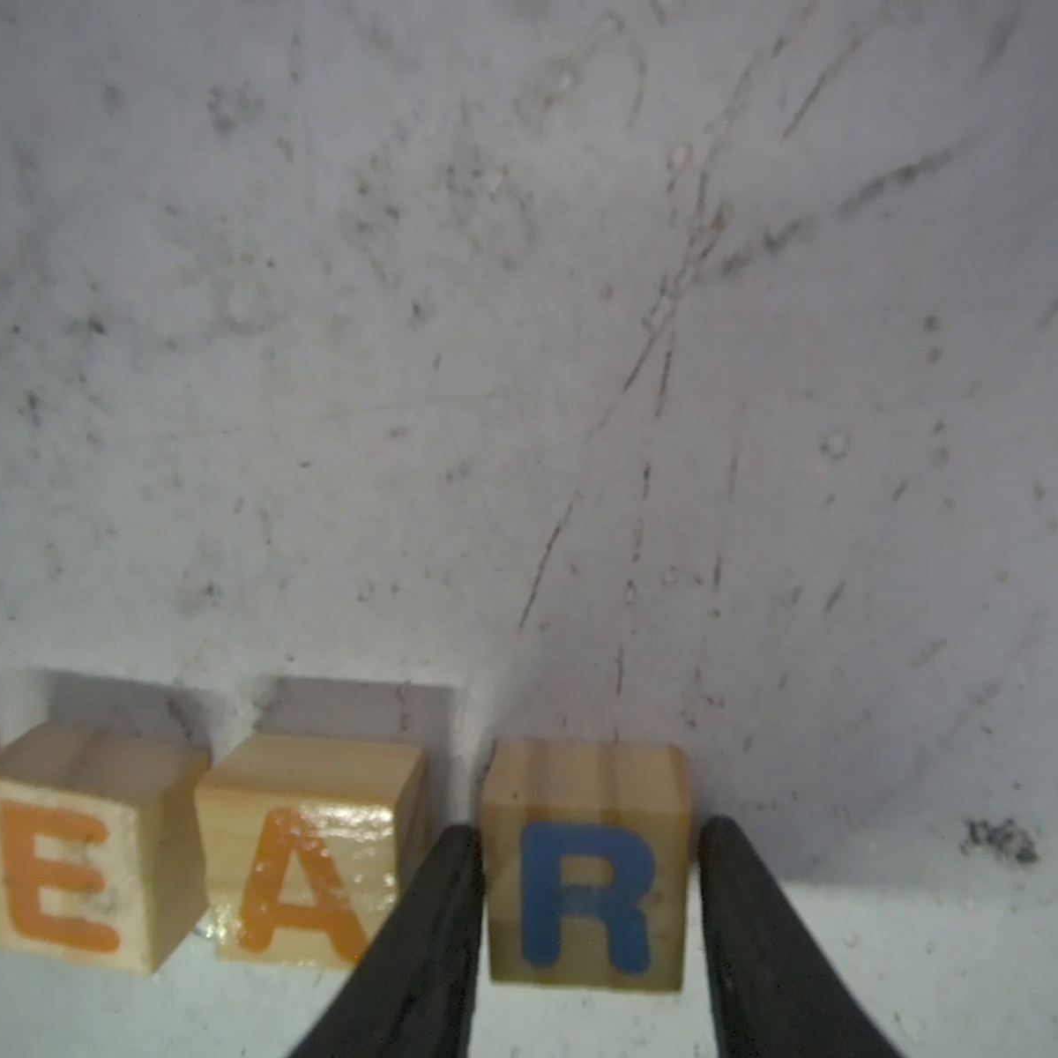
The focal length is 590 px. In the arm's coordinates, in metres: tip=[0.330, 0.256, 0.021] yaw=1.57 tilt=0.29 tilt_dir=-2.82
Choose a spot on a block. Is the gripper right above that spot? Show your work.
Block: pixel (585, 806)
Where the gripper would land: (588, 855)
Offset right in the image ≈ 0.000 m
Offset up in the image ≈ 0.014 m
Image right, in the arm's axes = (cos(yaw), sin(yaw)) = (cos(1.57), sin(1.57)) = (0.001, 1.000)
Image up, in the arm's axes = (-sin(yaw), cos(yaw)) = (-1.000, 0.001)
Move = offset right × image right + offset up × image up = 0.000 × (0.001, 1.000) + 0.014 × (-1.000, 0.001) = (-0.014, 0.000) m
Target = tip + move = (0.330, 0.256) + (-0.014, 0.000) = (0.316, 0.256) m
Length of the move = √((-0.014)² + 0.000²) = 0.014 m
Lined up (within 0.02 m)? 0.014 < 0.02, so yes
